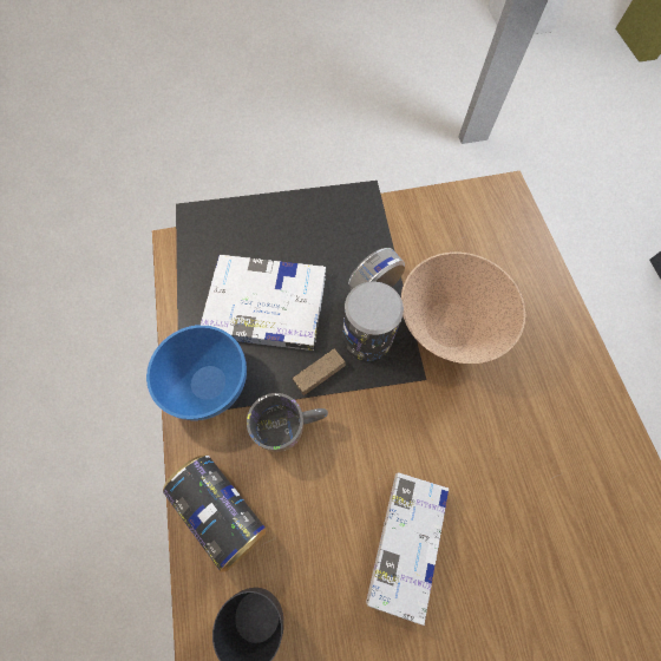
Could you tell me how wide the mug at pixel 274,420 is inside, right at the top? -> 6.3 cm
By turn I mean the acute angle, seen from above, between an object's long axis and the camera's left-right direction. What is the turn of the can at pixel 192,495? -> 47°
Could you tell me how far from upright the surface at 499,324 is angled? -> 35°
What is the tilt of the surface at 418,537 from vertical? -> 90°
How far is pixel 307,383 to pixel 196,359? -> 16.4 cm
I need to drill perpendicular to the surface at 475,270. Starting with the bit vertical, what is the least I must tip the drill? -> 58°
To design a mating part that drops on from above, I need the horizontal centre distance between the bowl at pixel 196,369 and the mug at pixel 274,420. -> 12.2 cm
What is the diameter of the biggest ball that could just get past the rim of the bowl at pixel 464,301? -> 16.3 cm
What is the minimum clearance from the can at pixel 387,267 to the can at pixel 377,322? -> 0.8 cm
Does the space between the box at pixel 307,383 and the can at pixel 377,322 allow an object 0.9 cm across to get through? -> Yes
